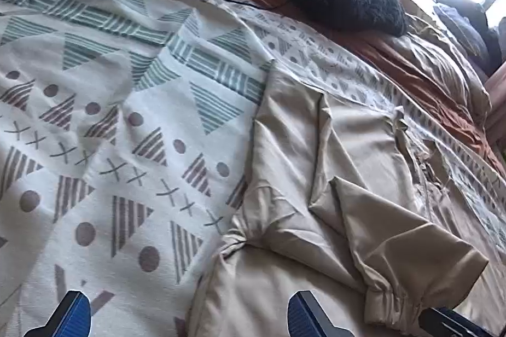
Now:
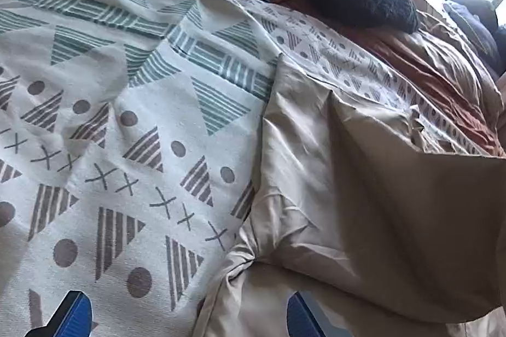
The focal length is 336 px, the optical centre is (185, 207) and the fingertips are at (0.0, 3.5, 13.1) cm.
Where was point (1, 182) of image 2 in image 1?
[26, 174]
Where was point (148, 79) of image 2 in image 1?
[151, 84]
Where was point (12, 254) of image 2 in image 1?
[40, 234]
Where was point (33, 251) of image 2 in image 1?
[57, 232]
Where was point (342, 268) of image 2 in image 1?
[323, 253]
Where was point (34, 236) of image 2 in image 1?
[58, 219]
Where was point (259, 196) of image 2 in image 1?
[250, 188]
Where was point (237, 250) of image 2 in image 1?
[230, 233]
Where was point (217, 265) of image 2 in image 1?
[214, 246]
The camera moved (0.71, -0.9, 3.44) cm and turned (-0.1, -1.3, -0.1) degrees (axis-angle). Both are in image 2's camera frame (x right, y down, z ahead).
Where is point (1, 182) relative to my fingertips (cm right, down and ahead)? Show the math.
Same point in image 1: (26, 174)
Lens distortion: too large to triangulate
Estimated depth: about 18.7 cm
Right of the camera: about -11.5 cm
Down from the camera: about -1.5 cm
Offset = (right, down, depth) - fingertips = (-11.5, -1.5, 18.7) - (0.0, 3.5, 13.1) = (-11.5, -5.0, 5.6) cm
Between the fingers? no
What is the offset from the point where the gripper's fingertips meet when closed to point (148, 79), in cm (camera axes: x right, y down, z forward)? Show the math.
Same point in image 1: (151, 84)
Lens distortion: small
With the camera's turn undone = (151, 84) rotated by (0.1, 1.3, 0.1) degrees = (159, 84)
Parallax in x = 159 - 148 = 11 px
Pixels from centre = 159 - 185 = -26 px
Depth = (focal length * move right - pixels from centre * move ahead) / parallax = (336 * 0.71 - (-26) * 3.44) / 11 = (238.56 - (-89.44)) / 11 = 328 / 11 = 29.8 cm
Right of the camera: about -3.5 cm
Down from the camera: about -12.0 cm
Offset = (right, down, depth) - fingertips = (-3.5, -12.0, 29.8) - (0.0, 3.5, 13.1) = (-3.5, -15.5, 16.7) cm
Between the fingers? no
